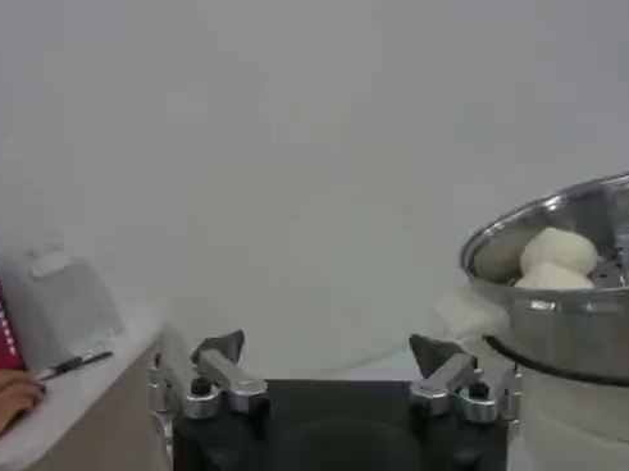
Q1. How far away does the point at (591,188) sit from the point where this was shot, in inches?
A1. About 19.5 inches.

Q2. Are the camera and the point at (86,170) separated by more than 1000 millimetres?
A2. Nope.

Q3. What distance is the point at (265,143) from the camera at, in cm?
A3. About 70.7 centimetres.

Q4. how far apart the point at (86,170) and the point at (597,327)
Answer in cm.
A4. About 77.1 centimetres.

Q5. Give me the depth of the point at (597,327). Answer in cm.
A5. About 28.6 centimetres.

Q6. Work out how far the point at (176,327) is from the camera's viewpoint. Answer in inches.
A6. About 31.5 inches.

